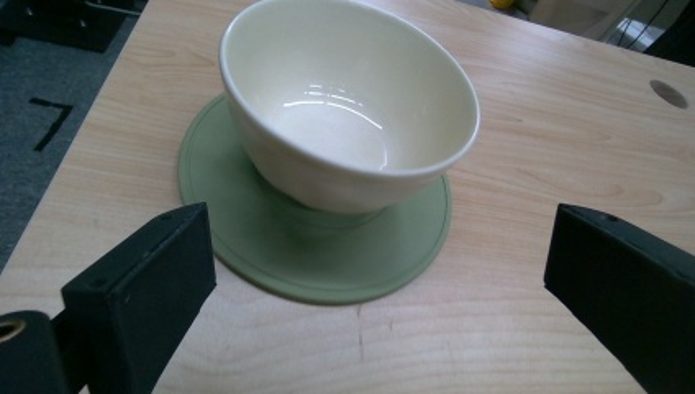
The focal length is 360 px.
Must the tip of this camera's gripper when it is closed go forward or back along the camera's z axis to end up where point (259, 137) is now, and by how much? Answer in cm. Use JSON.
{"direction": "forward", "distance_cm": 2.6}

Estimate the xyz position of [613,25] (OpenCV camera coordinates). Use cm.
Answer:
(122.5, -79.1, 162.5)

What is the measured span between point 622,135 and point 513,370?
278mm

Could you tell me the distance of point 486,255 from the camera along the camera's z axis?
211mm

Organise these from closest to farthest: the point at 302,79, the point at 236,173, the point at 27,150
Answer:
1. the point at 236,173
2. the point at 302,79
3. the point at 27,150

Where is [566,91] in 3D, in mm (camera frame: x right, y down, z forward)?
(217, -106, 351)

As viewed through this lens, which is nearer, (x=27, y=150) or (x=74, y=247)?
(x=74, y=247)

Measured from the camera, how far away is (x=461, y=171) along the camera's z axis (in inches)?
9.63

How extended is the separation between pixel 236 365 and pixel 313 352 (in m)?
0.032

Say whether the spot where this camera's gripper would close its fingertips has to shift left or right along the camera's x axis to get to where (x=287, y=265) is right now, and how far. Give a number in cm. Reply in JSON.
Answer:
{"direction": "left", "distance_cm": 3.8}

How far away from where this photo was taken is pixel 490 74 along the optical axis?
32.8cm

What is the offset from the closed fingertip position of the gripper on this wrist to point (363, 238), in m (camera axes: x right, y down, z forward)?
(-0.002, 0.014, 0.075)

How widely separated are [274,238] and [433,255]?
0.283 ft

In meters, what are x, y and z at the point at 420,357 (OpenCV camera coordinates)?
(0.034, 0.075, 0.167)

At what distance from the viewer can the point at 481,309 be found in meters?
0.190

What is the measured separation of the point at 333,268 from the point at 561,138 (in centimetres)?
24.4

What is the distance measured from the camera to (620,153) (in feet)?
1.034

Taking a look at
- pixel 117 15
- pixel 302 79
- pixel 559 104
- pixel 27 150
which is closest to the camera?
pixel 302 79

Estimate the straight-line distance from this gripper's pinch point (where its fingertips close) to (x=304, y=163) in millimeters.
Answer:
40

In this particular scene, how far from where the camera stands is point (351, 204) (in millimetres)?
160

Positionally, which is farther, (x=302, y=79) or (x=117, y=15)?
(x=117, y=15)

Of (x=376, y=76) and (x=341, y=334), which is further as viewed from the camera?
(x=376, y=76)

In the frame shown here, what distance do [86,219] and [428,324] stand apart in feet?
0.552

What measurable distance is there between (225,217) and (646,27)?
2.234 metres

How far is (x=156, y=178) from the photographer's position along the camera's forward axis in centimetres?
18.0

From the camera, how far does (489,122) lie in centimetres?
28.6

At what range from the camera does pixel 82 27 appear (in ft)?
3.412
